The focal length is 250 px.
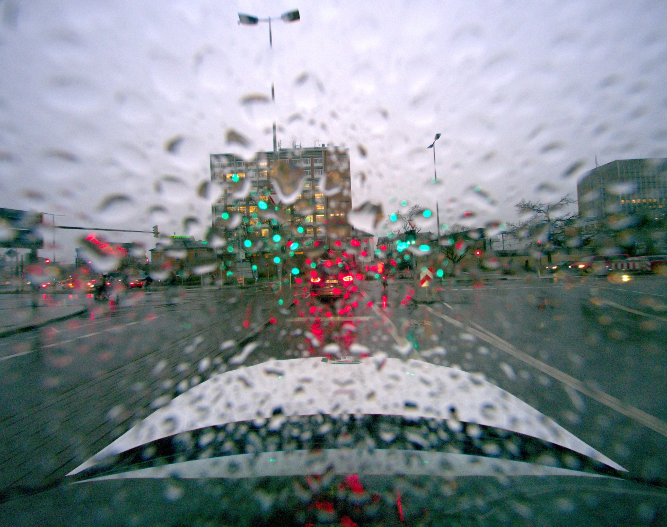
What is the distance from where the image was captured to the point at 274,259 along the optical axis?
63.4m

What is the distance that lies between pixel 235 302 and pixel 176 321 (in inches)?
778

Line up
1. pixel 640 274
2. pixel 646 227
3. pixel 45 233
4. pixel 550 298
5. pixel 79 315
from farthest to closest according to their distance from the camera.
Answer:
pixel 646 227, pixel 640 274, pixel 45 233, pixel 79 315, pixel 550 298

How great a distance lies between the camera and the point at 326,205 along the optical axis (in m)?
10.8

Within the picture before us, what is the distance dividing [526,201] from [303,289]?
47.8 meters

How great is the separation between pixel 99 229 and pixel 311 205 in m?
19.1

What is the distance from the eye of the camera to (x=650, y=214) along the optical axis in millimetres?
42910

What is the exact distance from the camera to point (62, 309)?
13.0 meters

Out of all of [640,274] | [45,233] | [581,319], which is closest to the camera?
[581,319]

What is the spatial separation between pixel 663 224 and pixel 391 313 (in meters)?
59.3

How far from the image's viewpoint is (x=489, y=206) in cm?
933

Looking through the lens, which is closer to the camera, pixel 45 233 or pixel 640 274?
pixel 45 233

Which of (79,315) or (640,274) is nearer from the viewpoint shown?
(79,315)

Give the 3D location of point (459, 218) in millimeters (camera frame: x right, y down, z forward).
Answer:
(4771, -1666, 9772)

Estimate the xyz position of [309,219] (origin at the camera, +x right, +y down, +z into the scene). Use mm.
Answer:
(-1220, -1786, 10737)

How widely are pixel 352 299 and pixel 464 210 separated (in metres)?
5.50

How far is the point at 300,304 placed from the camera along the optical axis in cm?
969

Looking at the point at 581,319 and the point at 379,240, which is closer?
the point at 581,319

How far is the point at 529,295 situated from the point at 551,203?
46.0 meters

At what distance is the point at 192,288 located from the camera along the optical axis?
30436mm

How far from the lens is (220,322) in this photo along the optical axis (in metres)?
6.52

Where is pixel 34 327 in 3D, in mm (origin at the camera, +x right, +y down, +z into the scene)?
(-10259, 2201, 8443)

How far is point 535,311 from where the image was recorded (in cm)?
754
